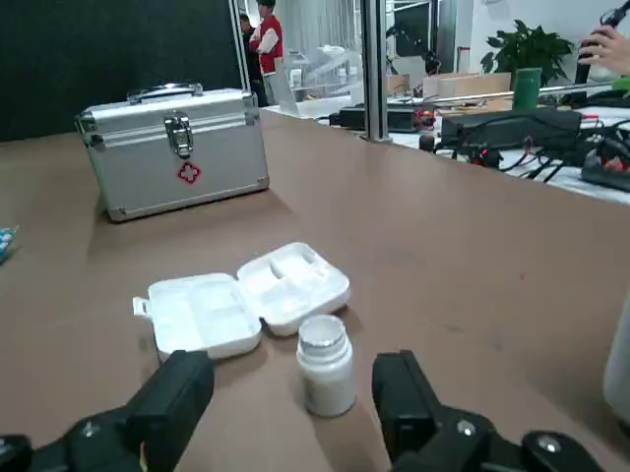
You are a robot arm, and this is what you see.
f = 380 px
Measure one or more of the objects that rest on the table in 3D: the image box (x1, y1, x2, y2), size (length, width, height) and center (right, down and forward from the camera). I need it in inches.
1. white container: [296, 315, 356, 417]; [1.2, 1.2, 2.1]; [0.3, 3.2, 8.9] in

